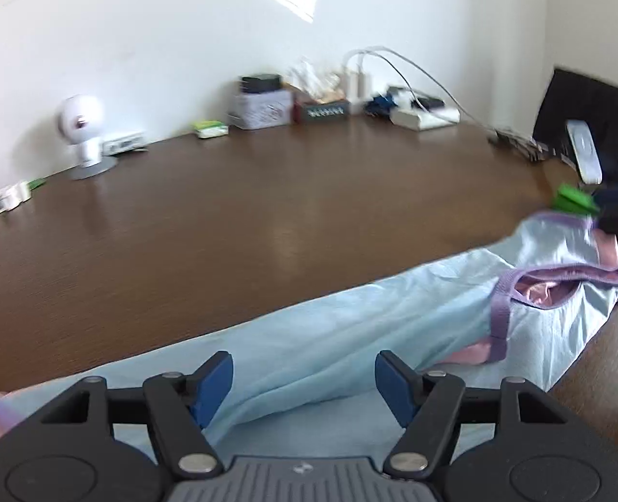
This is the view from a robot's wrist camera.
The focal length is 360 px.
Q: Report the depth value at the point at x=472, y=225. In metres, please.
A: 0.330 metres
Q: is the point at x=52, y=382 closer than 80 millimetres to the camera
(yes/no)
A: no
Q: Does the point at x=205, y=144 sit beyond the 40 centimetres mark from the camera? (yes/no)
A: yes
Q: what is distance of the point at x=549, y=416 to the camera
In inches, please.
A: 2.6 inches
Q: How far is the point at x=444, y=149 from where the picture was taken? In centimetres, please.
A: 53.0 centimetres
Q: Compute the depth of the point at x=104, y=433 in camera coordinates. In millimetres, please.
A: 59 millimetres
